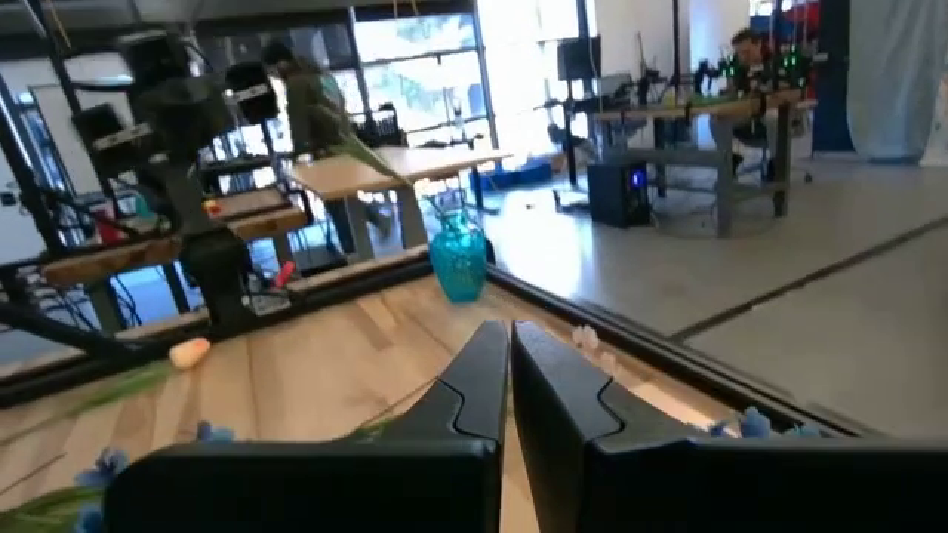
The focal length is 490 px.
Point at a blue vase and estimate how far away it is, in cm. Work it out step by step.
Location: (459, 243)
Edges: (458, 212), (458, 302)
Apparent size = 302 - 212 = 90 px
Actual size ≈ 12.6 cm
Depth = focal length · actual size / apparent size = 490 · 12.6 / 90 = 68.6 cm
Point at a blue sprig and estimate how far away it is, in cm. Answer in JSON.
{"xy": [86, 480], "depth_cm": 36.9}
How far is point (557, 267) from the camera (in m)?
3.140
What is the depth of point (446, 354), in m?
0.548
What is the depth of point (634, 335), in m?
0.494
